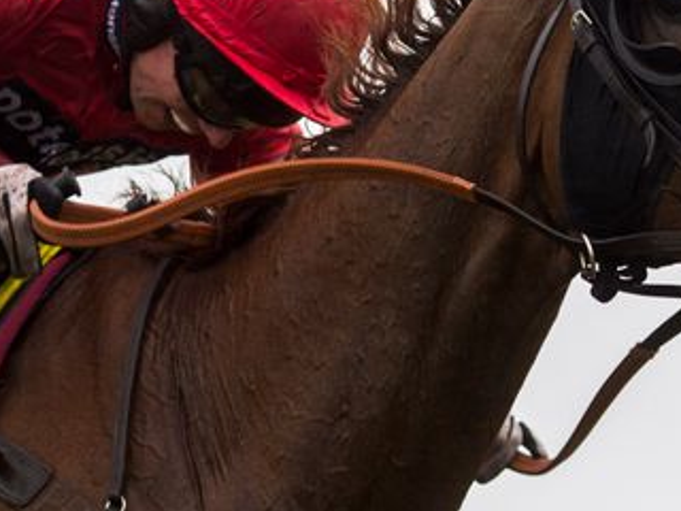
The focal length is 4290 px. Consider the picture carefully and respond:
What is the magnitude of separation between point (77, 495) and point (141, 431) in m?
0.24

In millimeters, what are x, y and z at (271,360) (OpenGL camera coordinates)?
(-132, -200, -8160)

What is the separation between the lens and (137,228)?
8196 millimetres

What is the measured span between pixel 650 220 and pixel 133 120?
2.82m

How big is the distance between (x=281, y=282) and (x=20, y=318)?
63cm

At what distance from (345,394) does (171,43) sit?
5.18 feet

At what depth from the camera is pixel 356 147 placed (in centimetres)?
837

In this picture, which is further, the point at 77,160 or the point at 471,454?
the point at 77,160

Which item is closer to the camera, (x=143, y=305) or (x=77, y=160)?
(x=143, y=305)

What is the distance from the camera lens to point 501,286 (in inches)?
309

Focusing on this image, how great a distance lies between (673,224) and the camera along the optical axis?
7568mm

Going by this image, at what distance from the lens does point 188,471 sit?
807cm

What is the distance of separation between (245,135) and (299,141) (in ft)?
4.55

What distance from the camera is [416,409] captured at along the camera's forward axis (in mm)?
7894

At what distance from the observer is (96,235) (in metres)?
8.10

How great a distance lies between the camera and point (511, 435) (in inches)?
383

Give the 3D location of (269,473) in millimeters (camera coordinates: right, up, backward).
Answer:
(-133, -407, -7995)

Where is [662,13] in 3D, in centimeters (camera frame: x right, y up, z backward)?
(57, 42, -754)

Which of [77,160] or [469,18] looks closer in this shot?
[469,18]

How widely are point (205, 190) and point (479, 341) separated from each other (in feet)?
2.18

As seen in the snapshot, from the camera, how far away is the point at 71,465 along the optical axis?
8106 millimetres
